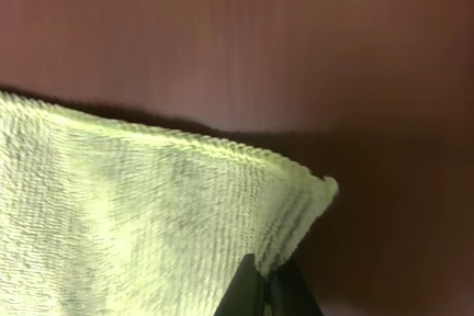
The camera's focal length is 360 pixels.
In the end effector's frame, what displacement reaches the cloth @ column 79, row 228?
Left by 2 inches, up by 0 inches, forward by 1 inch.

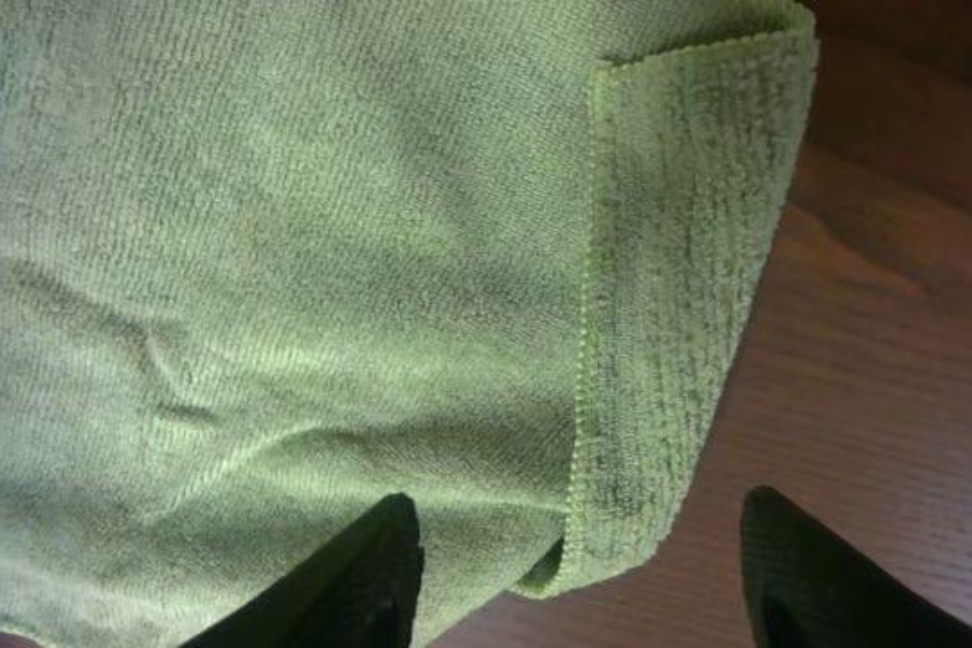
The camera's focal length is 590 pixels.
In the end effector's frame, what displacement reaches the cloth @ column 270, row 270?
Left by 3 inches, up by 1 inch, forward by 3 inches.

